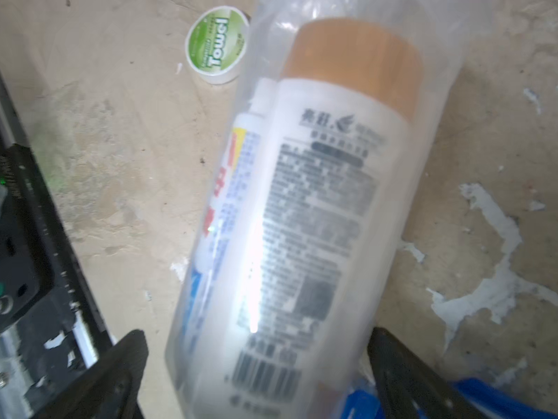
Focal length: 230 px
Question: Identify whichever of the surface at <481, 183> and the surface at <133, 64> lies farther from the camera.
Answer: The surface at <133, 64>.

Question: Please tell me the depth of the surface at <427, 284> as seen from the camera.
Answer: It's roughly 4.9 in from the lens.

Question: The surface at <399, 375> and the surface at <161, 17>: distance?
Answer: My estimate is 9.9 in.

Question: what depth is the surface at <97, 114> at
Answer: 6.9 in.

